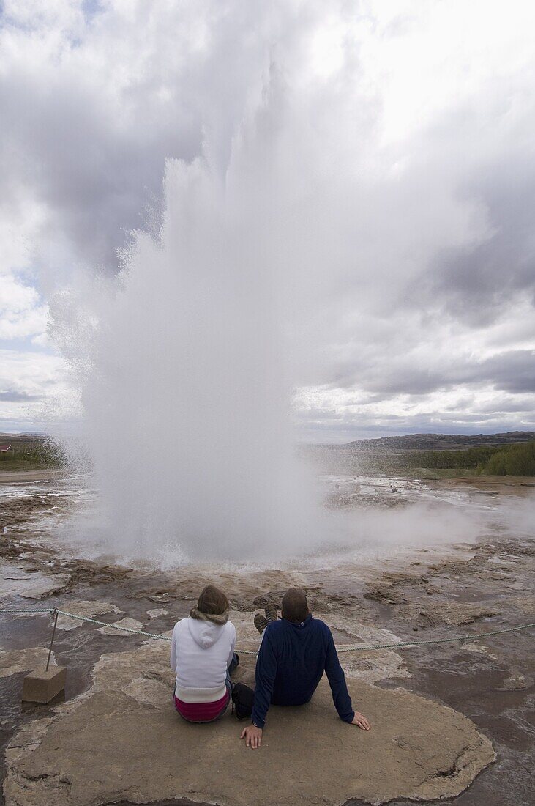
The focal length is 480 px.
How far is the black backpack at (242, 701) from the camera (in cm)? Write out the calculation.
Opposite edges: (241, 682), (241, 721)
Physical span ≈ 26.3 cm
Apparent span = 721 − 682 = 39 px
Depth = focal length × physical span / apparent span = 480 × 26.3 / 39 = 323.7 cm
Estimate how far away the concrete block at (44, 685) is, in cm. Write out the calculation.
Opposite edges: (23, 685), (65, 685)
Physical span ≈ 31.9 cm
Apparent span = 65 − 23 = 42 px
Depth = focal length × physical span / apparent span = 480 × 31.9 / 42 = 364.6 cm
